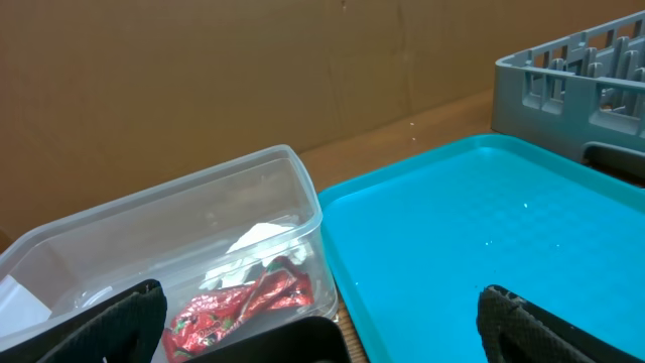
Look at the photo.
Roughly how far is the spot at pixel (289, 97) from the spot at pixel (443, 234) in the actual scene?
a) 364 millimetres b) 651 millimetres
a
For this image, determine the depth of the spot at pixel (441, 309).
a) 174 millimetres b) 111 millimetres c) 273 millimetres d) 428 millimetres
c
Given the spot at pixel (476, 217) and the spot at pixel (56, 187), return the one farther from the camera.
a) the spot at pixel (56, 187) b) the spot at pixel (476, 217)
a
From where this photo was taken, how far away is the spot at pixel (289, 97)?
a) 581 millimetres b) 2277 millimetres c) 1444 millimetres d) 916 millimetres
a
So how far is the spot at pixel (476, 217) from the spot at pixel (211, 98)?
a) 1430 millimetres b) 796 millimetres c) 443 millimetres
c
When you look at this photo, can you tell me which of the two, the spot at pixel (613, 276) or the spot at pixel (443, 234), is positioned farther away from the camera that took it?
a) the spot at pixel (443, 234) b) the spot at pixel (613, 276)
a
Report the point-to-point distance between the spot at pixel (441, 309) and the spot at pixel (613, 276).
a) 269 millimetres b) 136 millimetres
b
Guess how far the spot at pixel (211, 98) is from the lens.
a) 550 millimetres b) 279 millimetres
a
